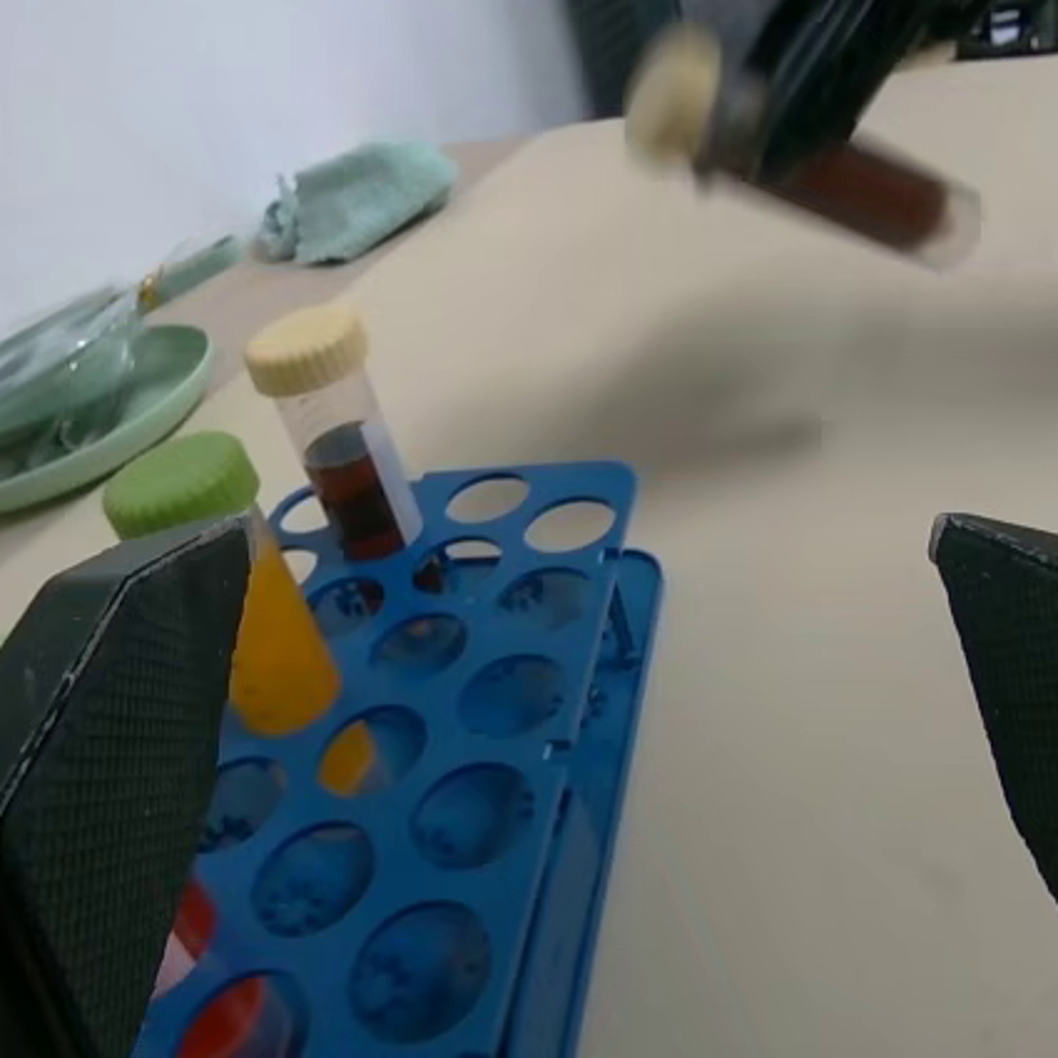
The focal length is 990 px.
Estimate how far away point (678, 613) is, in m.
0.31
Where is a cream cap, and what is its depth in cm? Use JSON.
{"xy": [312, 347], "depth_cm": 26.4}
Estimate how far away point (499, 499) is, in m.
0.33
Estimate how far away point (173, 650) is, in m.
0.08
